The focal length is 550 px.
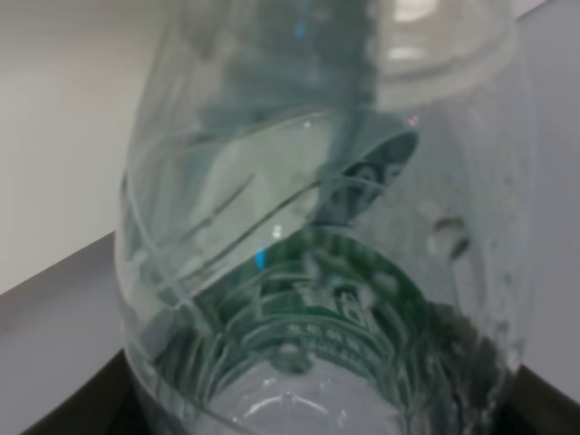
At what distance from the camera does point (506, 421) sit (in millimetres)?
101

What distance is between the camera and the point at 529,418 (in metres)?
0.092

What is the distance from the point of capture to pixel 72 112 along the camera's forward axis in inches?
9.24

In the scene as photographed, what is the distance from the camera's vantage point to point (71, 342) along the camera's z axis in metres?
0.330

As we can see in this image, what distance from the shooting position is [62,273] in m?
0.326

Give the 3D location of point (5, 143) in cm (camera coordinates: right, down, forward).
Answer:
(-11.5, -3.0, 22.5)

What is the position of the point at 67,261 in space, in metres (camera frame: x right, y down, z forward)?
(-0.130, 0.025, 0.322)

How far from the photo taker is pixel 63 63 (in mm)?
214

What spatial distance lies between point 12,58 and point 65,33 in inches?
0.83

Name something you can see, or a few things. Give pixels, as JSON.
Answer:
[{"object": "bottle", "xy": [318, 227]}]

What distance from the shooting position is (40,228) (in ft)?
0.936

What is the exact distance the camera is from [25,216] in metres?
0.271

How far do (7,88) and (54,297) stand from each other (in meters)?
0.163
